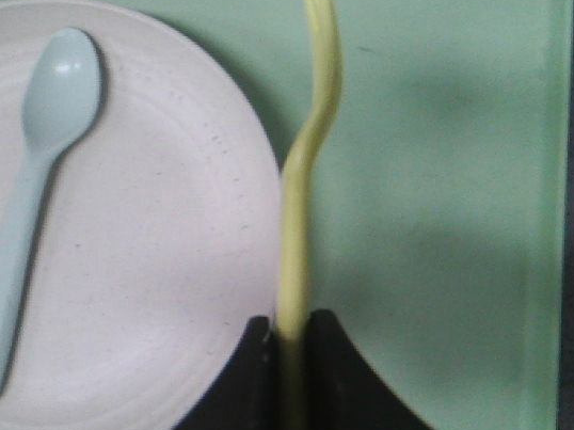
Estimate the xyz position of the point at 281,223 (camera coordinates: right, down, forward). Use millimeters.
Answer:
(-1, 2, 122)

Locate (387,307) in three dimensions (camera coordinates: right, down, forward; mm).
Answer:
(41, 38, 214)

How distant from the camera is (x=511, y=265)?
0.701 ft

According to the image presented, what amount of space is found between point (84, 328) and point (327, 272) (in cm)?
10.1

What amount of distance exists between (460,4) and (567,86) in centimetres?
5.7

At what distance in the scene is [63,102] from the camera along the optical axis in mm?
219

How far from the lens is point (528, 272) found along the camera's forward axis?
213 millimetres

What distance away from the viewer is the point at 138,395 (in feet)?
0.695

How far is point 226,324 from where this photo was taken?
0.212 metres

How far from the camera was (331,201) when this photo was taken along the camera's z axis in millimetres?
221

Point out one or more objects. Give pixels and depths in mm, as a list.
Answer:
- fork [306, 180]: 124 mm

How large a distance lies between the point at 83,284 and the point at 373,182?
0.127 m

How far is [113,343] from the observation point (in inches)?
8.46

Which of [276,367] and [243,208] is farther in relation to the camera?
[243,208]

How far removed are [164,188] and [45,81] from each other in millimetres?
66

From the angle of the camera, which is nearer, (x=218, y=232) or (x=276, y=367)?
(x=276, y=367)

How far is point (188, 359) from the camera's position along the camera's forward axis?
0.695ft
